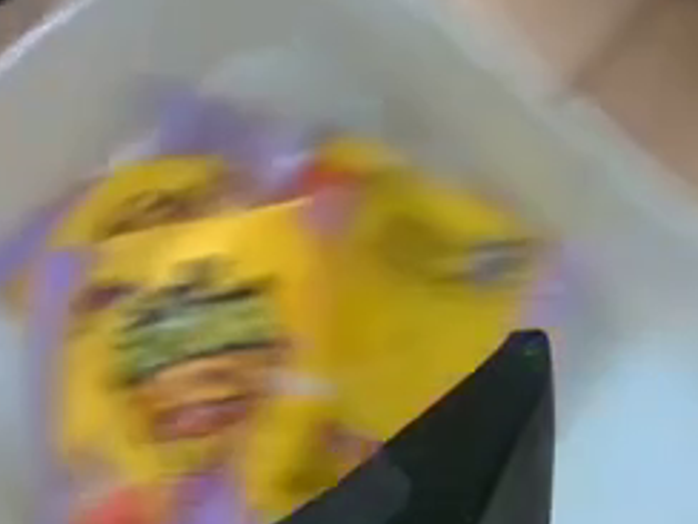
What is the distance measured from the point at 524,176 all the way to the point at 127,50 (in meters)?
0.098

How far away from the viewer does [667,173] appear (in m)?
0.227

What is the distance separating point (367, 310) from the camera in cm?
21.4

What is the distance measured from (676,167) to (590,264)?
3.5 cm

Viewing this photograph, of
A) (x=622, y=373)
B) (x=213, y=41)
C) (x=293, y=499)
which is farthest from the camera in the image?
(x=213, y=41)

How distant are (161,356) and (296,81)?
81mm

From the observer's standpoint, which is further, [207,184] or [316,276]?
[207,184]

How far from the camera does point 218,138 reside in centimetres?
23.6

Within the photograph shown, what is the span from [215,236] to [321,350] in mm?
35

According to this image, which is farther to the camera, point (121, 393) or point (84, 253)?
point (84, 253)

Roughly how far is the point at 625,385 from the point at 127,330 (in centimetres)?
11.0

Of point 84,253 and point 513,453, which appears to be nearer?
point 513,453

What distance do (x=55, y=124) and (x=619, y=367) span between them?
5.61 inches

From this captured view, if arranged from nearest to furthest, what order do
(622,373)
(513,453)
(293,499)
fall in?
(513,453)
(293,499)
(622,373)

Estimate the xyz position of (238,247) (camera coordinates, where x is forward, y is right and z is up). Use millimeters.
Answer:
(207, -22, 3)

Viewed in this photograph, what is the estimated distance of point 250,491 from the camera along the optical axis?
0.189 metres

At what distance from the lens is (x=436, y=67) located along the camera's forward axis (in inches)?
7.67

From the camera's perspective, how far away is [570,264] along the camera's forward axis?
8.79 inches

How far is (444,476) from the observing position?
2.80 inches

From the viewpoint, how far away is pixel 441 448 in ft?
0.250

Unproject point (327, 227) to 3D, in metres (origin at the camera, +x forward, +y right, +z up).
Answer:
(0.208, -0.004, 0.008)

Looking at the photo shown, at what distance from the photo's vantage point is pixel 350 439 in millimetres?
203

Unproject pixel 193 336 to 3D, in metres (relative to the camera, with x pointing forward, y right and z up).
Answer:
(0.203, -0.030, -0.015)
